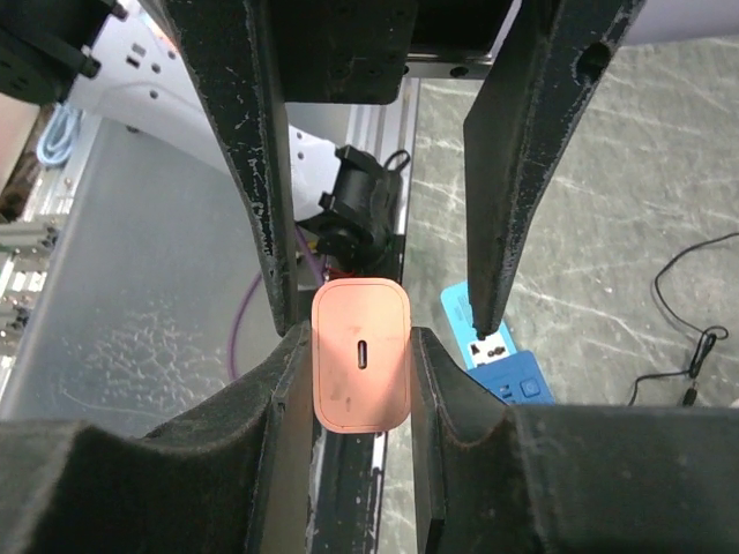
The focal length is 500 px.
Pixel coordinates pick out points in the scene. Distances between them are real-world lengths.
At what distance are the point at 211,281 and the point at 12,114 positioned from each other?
25.83 inches

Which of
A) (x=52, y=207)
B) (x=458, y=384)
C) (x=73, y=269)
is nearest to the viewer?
(x=458, y=384)

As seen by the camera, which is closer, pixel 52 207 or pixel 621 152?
pixel 621 152

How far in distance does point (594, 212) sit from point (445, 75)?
0.41 metres

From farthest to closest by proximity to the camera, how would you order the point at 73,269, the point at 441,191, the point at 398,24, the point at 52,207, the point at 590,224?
the point at 52,207 > the point at 73,269 > the point at 441,191 > the point at 590,224 > the point at 398,24

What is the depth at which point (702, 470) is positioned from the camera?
1.21 inches

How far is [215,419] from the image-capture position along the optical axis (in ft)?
0.26

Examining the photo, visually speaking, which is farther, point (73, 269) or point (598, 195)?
point (73, 269)

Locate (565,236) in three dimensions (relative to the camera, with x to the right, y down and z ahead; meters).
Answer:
(0.206, -0.043, 0.519)

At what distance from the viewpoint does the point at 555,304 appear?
0.50 m

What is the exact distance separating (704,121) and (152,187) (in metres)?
0.69

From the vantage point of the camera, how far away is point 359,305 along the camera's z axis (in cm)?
14.1

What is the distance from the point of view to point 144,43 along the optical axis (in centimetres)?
33.9

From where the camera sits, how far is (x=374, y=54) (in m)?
0.14

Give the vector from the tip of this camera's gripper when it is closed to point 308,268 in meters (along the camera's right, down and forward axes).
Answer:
(-0.067, -0.028, 0.411)

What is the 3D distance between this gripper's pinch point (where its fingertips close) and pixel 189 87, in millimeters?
286

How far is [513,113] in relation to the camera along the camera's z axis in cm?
12.1

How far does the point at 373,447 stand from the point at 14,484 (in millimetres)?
488

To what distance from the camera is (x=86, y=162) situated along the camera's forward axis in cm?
76.4

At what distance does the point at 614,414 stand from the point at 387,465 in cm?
48.3

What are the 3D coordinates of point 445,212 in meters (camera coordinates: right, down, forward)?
(0.087, -0.073, 0.569)

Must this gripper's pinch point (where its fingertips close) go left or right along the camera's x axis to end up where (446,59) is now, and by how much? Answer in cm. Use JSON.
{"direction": "right", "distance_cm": 2.5}

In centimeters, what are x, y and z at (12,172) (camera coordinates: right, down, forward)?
(-70.7, -20.7, 101.1)

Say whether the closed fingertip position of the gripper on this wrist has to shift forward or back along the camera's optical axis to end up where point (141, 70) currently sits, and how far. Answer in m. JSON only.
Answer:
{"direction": "forward", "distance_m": 0.188}

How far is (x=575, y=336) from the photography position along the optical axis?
479 mm

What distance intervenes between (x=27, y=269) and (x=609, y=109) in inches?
31.14
